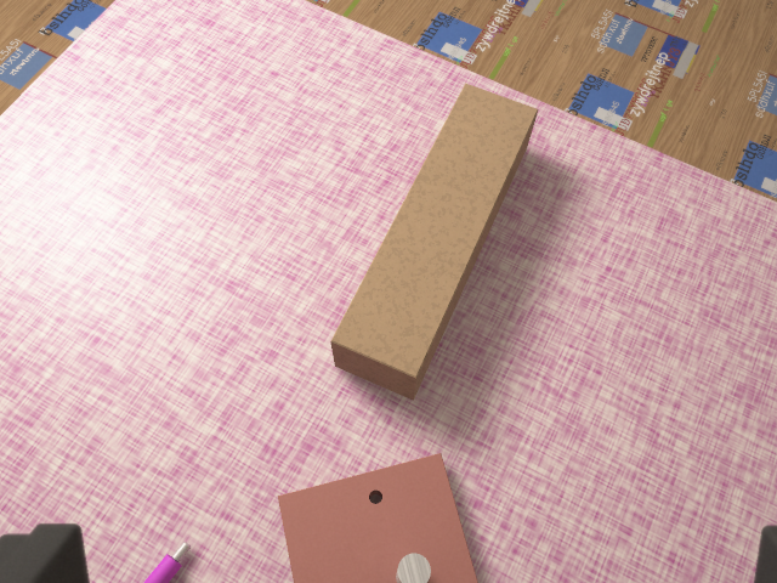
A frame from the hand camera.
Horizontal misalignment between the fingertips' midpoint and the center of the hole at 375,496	2.5 inches
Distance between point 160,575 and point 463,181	11.8 inches
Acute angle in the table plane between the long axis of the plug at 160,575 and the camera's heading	36°
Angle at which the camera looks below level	65°
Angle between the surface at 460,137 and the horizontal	0°
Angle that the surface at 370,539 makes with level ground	0°
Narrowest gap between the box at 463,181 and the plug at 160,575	5.4 inches
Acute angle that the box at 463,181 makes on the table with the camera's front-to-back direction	23°
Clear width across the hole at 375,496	0.3 inches
